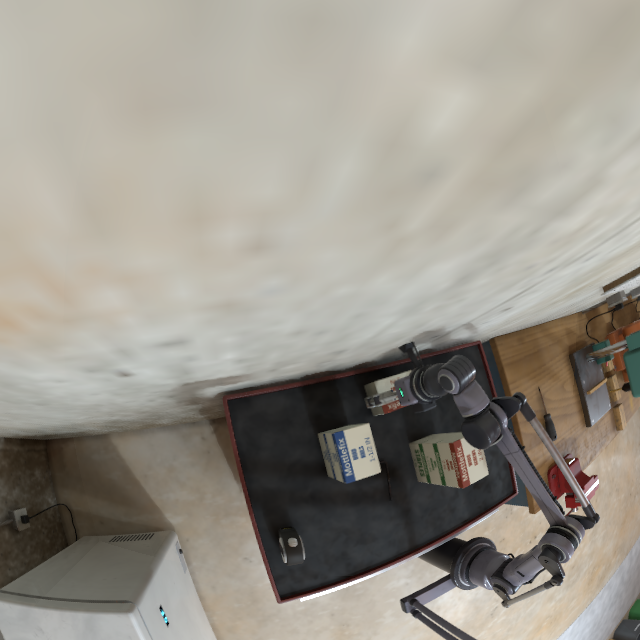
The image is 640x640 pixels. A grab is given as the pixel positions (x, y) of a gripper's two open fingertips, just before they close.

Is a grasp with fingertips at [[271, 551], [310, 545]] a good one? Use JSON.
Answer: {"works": true}

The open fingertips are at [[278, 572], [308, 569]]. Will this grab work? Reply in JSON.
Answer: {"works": false, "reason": "misses"}

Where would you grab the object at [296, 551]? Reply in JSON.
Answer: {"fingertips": [[275, 548], [306, 544]]}

